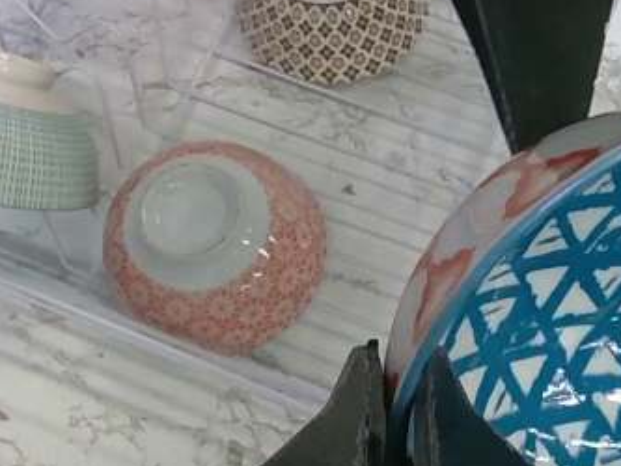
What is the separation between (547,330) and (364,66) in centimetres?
28.0

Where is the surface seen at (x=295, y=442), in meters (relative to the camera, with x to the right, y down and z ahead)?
(-0.002, 0.027, 0.095)

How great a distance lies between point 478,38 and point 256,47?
28.4cm

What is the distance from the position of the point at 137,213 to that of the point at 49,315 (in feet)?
0.375

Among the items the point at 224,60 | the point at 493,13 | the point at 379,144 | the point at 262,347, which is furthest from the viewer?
the point at 224,60

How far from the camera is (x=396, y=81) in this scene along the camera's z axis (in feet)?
1.486

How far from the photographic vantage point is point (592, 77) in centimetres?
18.4

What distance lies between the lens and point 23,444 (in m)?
0.409

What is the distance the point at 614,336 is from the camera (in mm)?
169

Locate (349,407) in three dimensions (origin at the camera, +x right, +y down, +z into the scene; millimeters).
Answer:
(6, 26, 106)

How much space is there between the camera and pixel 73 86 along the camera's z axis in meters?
0.477

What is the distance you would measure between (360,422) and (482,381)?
73mm

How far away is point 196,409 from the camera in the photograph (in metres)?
0.403

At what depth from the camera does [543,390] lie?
0.170 m

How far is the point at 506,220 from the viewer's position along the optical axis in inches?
4.34

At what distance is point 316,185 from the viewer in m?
0.438

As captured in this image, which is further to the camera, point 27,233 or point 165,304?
point 27,233

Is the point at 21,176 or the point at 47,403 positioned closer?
the point at 21,176

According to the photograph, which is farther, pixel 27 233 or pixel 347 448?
pixel 27 233

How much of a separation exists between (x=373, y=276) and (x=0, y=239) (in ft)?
0.713

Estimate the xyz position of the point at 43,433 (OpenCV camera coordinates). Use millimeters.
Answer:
(-142, 109, 410)

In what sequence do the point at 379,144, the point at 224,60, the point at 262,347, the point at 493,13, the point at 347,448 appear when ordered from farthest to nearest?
the point at 224,60
the point at 379,144
the point at 262,347
the point at 493,13
the point at 347,448

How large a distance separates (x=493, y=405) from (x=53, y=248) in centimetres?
33.7
